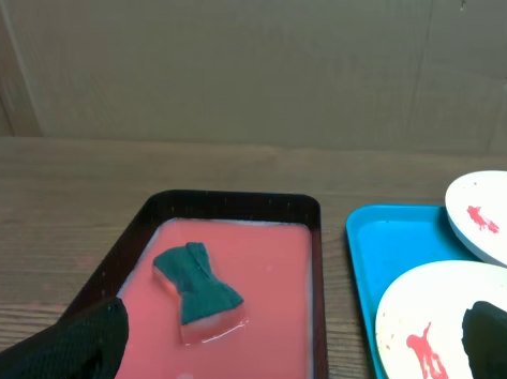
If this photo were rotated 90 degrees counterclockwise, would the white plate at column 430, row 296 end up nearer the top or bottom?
Top.
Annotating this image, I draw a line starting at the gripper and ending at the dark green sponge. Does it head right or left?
Left.
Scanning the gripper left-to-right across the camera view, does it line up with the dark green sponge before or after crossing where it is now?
Before.
